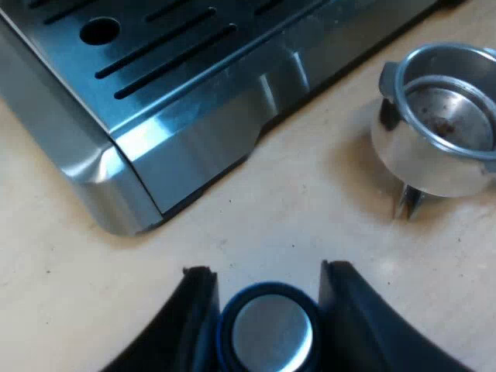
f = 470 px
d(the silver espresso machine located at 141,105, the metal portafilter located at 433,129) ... 125 mm
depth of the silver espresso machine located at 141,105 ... 200 mm
